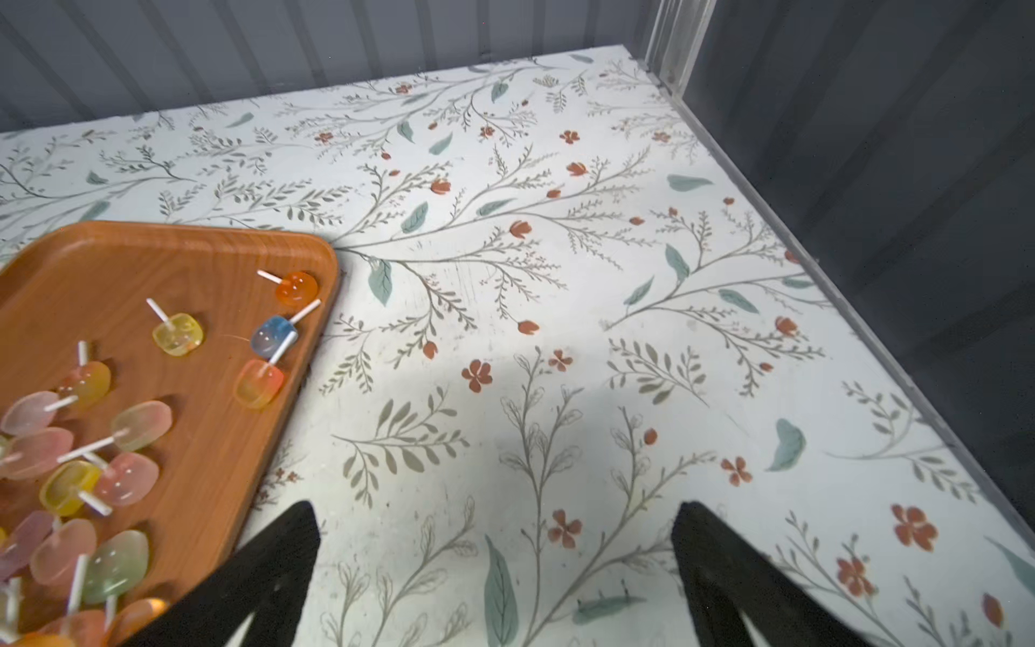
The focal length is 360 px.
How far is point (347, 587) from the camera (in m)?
0.149
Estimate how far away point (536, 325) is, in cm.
21.0
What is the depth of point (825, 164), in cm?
26.6
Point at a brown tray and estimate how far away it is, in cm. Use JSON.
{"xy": [77, 286], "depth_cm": 23.2}
